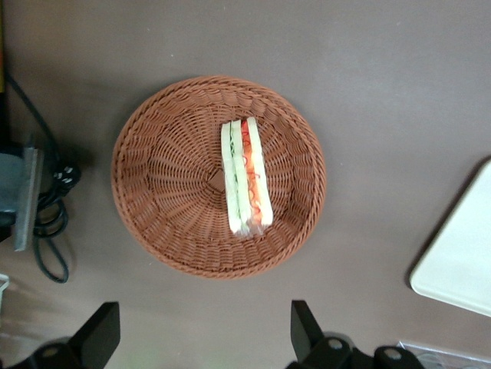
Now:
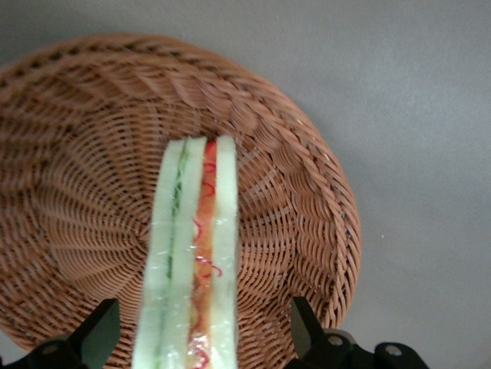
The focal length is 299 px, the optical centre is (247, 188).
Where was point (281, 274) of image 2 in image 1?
[287, 193]
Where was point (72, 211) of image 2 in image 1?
[169, 172]
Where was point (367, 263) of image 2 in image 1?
[335, 181]
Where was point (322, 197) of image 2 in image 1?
[301, 139]
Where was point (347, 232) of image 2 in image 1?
[316, 156]
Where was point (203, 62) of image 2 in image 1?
[239, 84]
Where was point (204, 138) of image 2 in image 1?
[239, 120]
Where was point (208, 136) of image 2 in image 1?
[241, 119]
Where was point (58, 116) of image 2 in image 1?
[163, 120]
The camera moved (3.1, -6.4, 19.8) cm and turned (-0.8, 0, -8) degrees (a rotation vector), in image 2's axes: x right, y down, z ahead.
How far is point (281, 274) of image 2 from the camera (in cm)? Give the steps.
Same point in image 1: (287, 193)
Lens distortion: small
Corrected for the turn = (287, 193) rotated by (0.8, 0, 8) degrees = (286, 194)
Disparity in y = 194 - 274 = -80 px
Pixels from centre = 194 - 188 = 6 px
Depth = (focal length × move down - pixels from centre × move ahead) / disparity = (299 × (-6.4) - 6 × 19.8) / (-80) = (-1913.6 - 118.8) / (-80) = -2032.4 / (-80) = 25.4 cm
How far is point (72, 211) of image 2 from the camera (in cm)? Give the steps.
Same point in image 1: (169, 172)
Lens distortion: small
Corrected for the turn = (169, 172) rotated by (0.8, 0, 8) degrees = (172, 157)
Disparity in x = 172 - 72 = 100 px
Pixels from centre = 172 - 247 = -75 px
Depth = (focal length × move right - pixels from centre × move ahead) / disparity = (299 × 3.1 - (-75) × 19.8) / 100 = (926.9 - (-1485)) / 100 = 2411.9 / 100 = 24.1 cm
